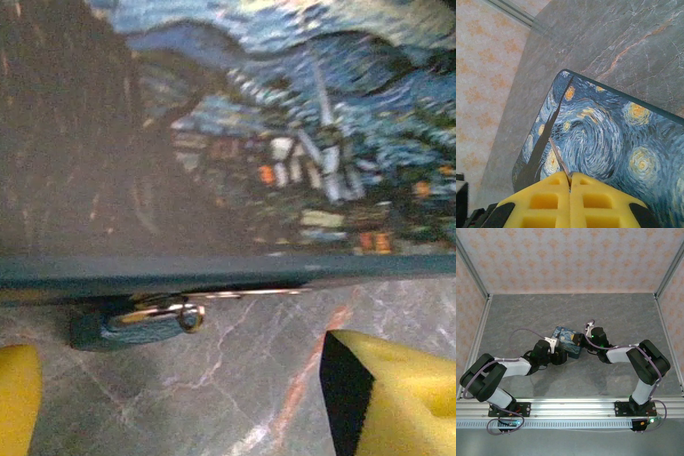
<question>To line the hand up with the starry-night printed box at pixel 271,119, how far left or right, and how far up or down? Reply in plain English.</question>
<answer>1.4 centimetres right and 5.1 centimetres up to line up with the starry-night printed box at pixel 271,119.</answer>
